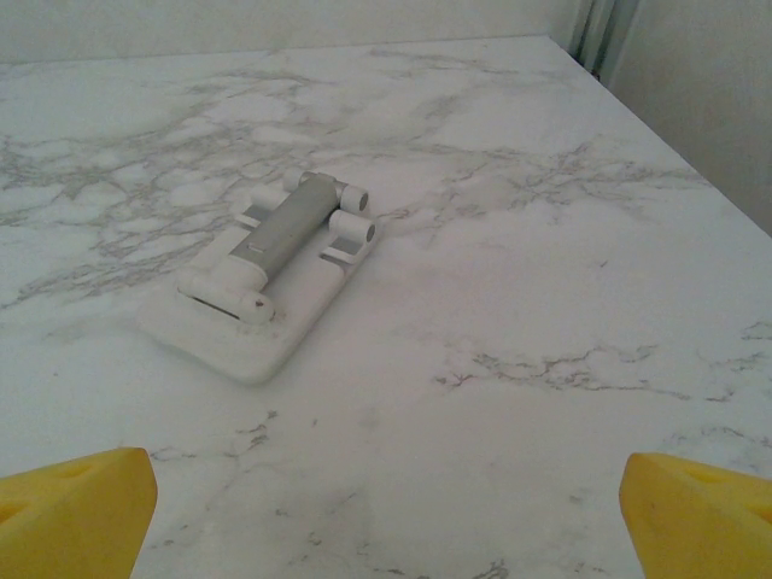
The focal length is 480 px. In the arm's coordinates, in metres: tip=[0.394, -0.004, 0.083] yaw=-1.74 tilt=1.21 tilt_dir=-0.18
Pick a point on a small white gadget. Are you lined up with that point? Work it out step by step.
Small white gadget: at (272, 272)
Spot straight below the gripper: (385, 573)
Error right in the image ~ -0.048 m
Error up in the image ~ 0.105 m
Image right, in the arm's axes = (cos(yaw), sin(yaw)) = (cos(-1.74), sin(-1.74)) = (-0.168, -0.986)
Image up, in the arm's axes = (-sin(yaw), cos(yaw)) = (0.986, -0.168)
Move = error right * image right + error up * image up = -0.048 * (-0.168, -0.986) + 0.105 * (0.986, -0.168) = (0.112, 0.030) m
New position = tip + move = (0.394, -0.004) + (0.112, 0.030) = (0.506, 0.026) m
Distance to move = sqrt(0.112**2 + 0.030**2) = 0.116 m
Lined up (within 0.02 m)? 0.116 >= 0.02, so no
